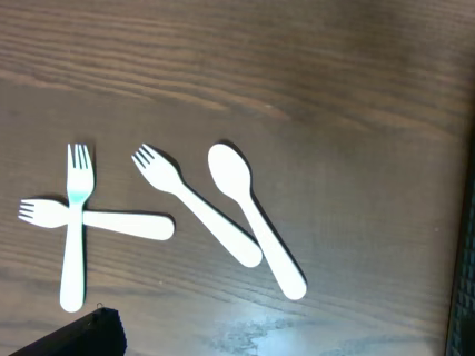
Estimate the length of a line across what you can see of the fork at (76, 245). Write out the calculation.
Real size ≈ 16.3 cm
Endpoints: (73, 312), (81, 145)
Size in pixels = sqrt((81 - 73)^2 + (312 - 145)^2) = 167 px
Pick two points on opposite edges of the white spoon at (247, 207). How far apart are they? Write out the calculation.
Real size ≈ 16.3 cm
Endpoints: (216, 144), (294, 299)
Size in pixels = sqrt((294 - 216)^2 + (299 - 144)^2) = 174 px
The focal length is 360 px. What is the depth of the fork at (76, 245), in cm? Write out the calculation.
Depth = focal length * real size / size in pixels = 360 * 16.3 / 167 = 35.1 cm
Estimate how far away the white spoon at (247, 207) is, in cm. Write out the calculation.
Depth = focal length * real size / size in pixels = 360 * 16.3 / 174 = 33.7 cm
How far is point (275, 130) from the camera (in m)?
0.346
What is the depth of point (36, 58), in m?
0.364
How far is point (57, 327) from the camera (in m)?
0.352
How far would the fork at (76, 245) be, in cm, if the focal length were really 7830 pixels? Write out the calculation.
Depth = focal length * real size / size in pixels = 7830 * 16.3 / 167 = 764.2 cm
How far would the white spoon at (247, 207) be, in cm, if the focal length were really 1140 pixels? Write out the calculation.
Depth = focal length * real size / size in pixels = 1140 * 16.3 / 174 = 106.8 cm
